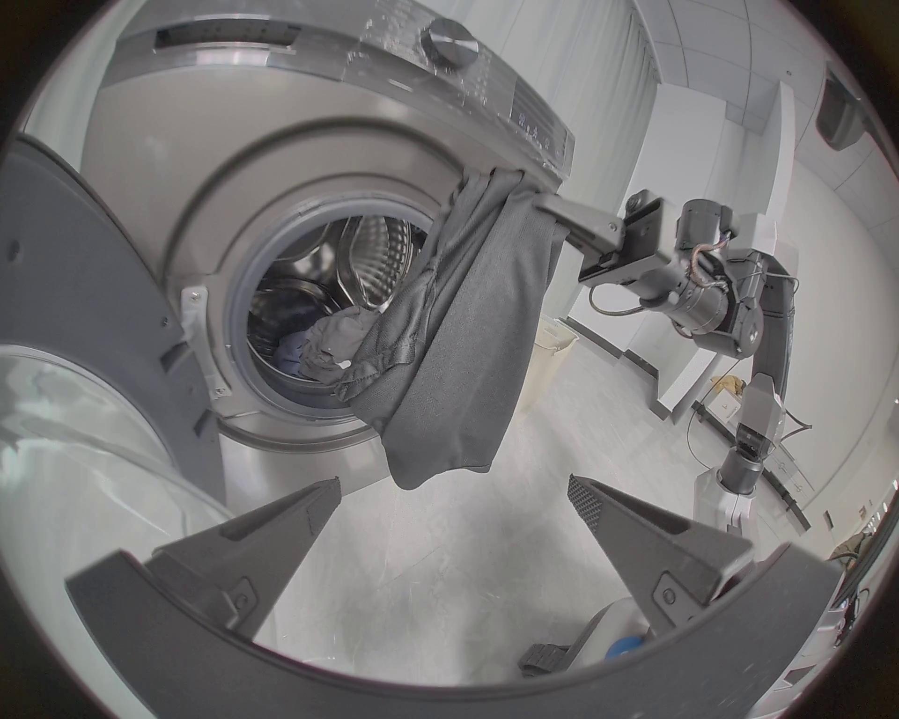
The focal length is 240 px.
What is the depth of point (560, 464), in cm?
81.3
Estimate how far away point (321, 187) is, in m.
0.173
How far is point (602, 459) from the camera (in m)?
0.885
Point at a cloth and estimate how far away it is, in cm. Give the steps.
Pixel: (435, 375)
Opposite edges: (398, 292), (526, 369)
Span in the image = √((526 - 398)² + (369 - 292)²) = 149 px
Actual span ≈ 11.7 cm
Distance from the camera = focal length × actual span / span in the image = 240 × 11.7 / 149 = 18.8 cm
